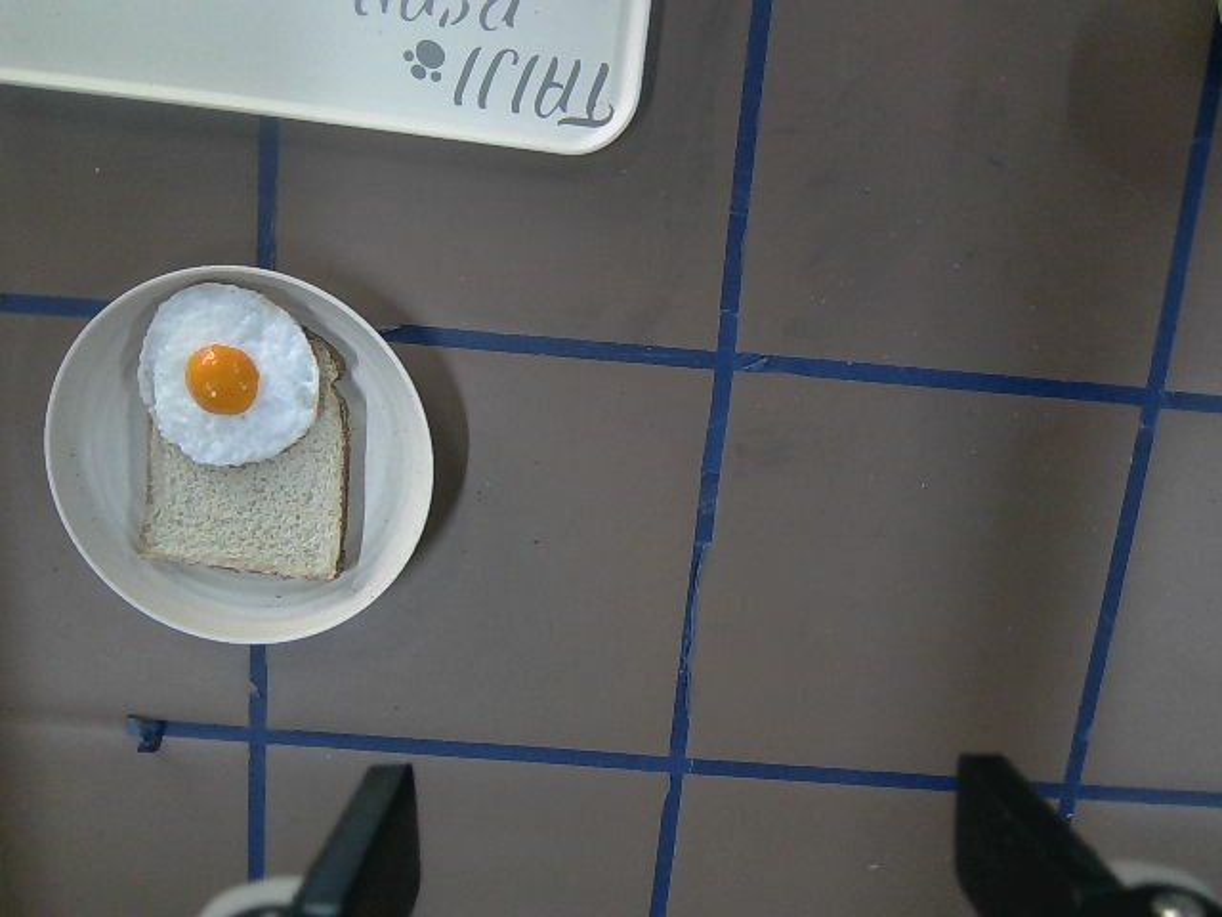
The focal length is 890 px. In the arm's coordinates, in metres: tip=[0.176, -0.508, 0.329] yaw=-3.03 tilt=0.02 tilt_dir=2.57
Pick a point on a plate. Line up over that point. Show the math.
Plate: pixel (96, 438)
Spot straight below the gripper: (626, 488)
Gap right in the picture: about -0.278 m
Gap up in the picture: about 0.036 m
Picture right, in the arm's axes = (cos(yaw), sin(yaw)) = (cos(-3.03), sin(-3.03)) = (-0.994, -0.111)
Picture up, in the arm's axes = (-sin(yaw), cos(yaw)) = (0.111, -0.994)
Move = gap right * picture right + gap up * picture up = -0.278 * (-0.994, -0.111) + 0.036 * (0.111, -0.994) = (0.280, -0.005) m
Target = tip + move = (0.176, -0.508) + (0.280, -0.005) = (0.456, -0.513) m
Length of the move = sqrt(0.280^2 + (-0.005)^2) = 0.280 m
Lined up to begin with (within 0.02 m)? 0.280 >= 0.02, so no
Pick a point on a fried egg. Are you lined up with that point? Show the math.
Fried egg: pixel (226, 377)
Spot straight below the gripper: (626, 488)
Gap right in the picture: about -0.199 m
Gap up in the picture: about 0.067 m
Picture right, in the arm's axes = (cos(yaw), sin(yaw)) = (cos(-3.03), sin(-3.03)) = (-0.994, -0.111)
Picture up, in the arm's axes = (-sin(yaw), cos(yaw)) = (0.111, -0.994)
Move = gap right * picture right + gap up * picture up = -0.199 * (-0.994, -0.111) + 0.067 * (0.111, -0.994) = (0.205, -0.045) m
Target = tip + move = (0.176, -0.508) + (0.205, -0.045) = (0.381, -0.553) m
Length of the move = sqrt(0.205^2 + (-0.045)^2) = 0.210 m
Lined up (within 0.02 m)? 0.210 >= 0.02, so no
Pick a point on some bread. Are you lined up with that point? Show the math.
Bread: pixel (273, 514)
Spot straight below the gripper: (626, 488)
Gap right in the picture: about -0.187 m
Gap up in the picture: about -0.006 m
Picture right, in the arm's axes = (cos(yaw), sin(yaw)) = (cos(-3.03), sin(-3.03)) = (-0.994, -0.111)
Picture up, in the arm's axes = (-sin(yaw), cos(yaw)) = (0.111, -0.994)
Move = gap right * picture right + gap up * picture up = -0.187 * (-0.994, -0.111) + (-0.006) * (0.111, -0.994) = (0.185, 0.027) m
Target = tip + move = (0.176, -0.508) + (0.185, 0.027) = (0.361, -0.481) m
Length of the move = sqrt(0.185^2 + 0.027^2) = 0.187 m
Lined up (within 0.02 m)? 0.187 >= 0.02, so no
